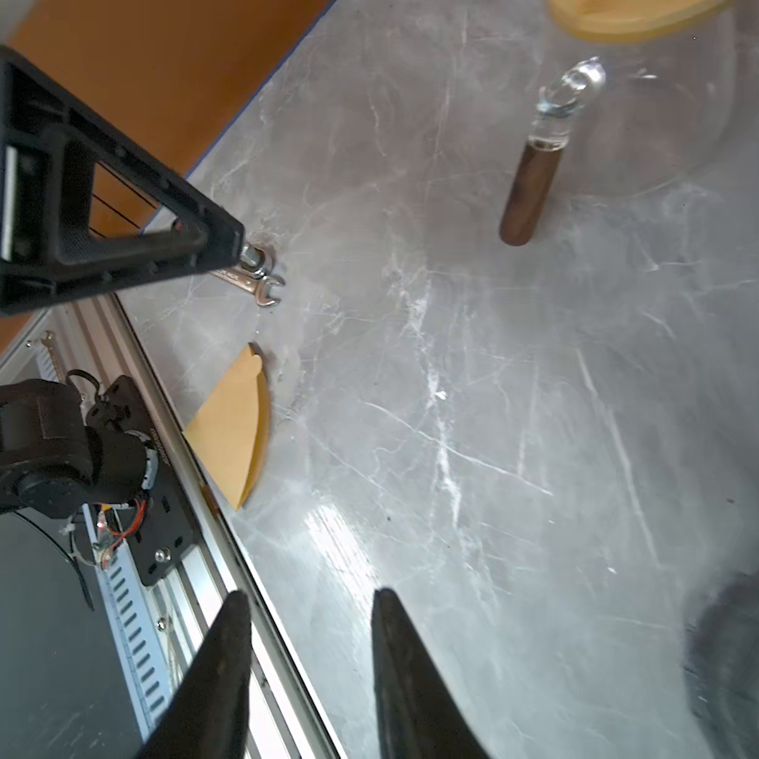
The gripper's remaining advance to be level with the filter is 0.253 m.
